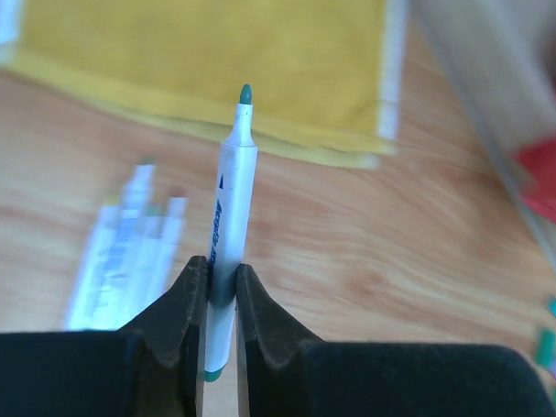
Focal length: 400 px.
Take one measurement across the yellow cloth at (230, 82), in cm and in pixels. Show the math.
True size ≈ 22.7 cm
Edges: (39, 82), (379, 82)
Size in the image = 379 - 39 = 340 px
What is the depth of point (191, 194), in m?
0.254
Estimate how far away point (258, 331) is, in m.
0.082
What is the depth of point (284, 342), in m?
0.076
